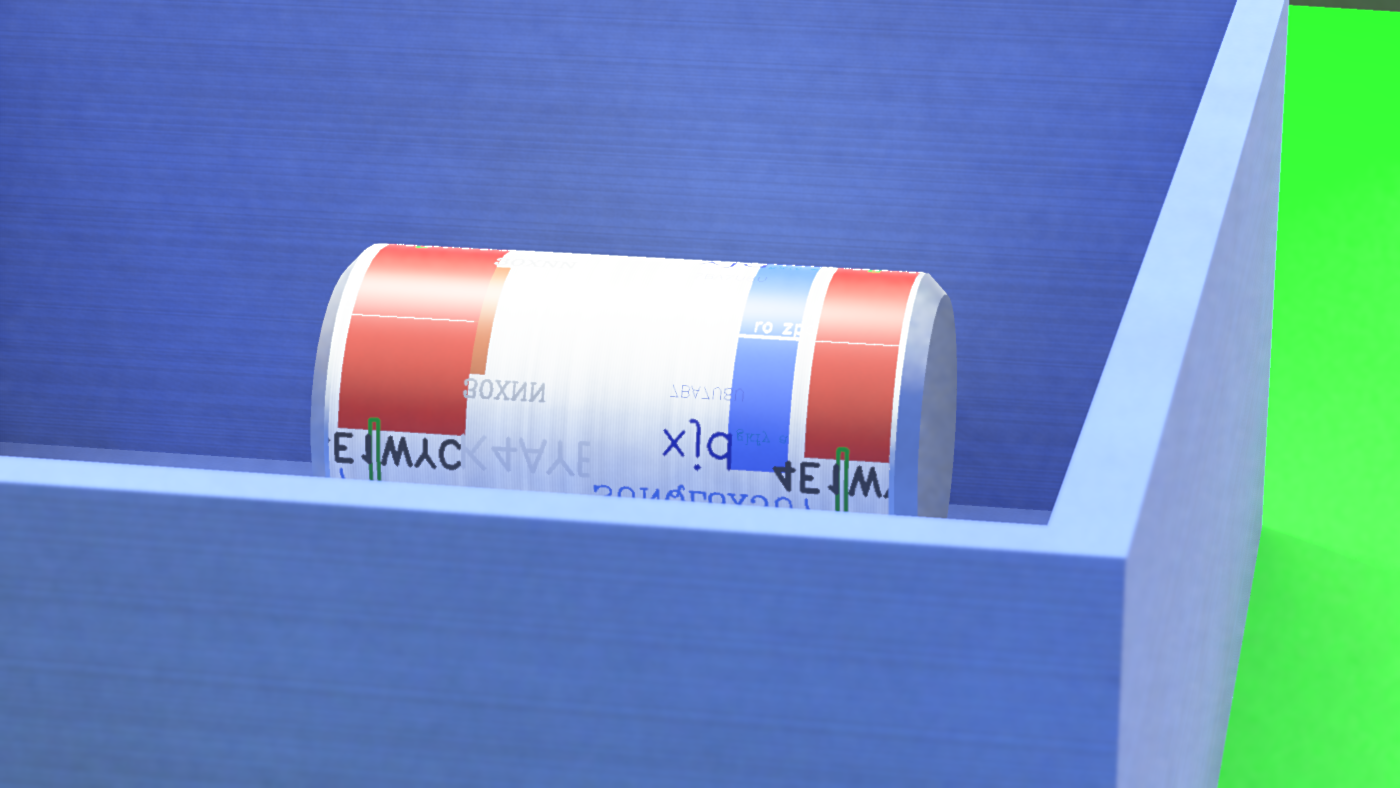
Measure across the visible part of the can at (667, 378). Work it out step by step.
Physical size ~ 13.0 cm
Endpoints: (316, 355), (956, 397)
Size in pixels = sqrt((956 - 316)**2 + (397 - 355)**2) = 641 px
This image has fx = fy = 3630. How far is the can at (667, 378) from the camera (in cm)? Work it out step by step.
Depth = focal length * physical size / size in pixels = 3630 * 13.0 / 641 = 73.6 cm
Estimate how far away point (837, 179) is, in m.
0.782
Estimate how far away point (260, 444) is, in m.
0.825
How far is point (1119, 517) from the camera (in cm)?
39.6
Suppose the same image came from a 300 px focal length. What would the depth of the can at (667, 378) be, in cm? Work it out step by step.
Depth = focal length * physical size / size in pixels = 300 * 13.0 / 641 = 6.1 cm
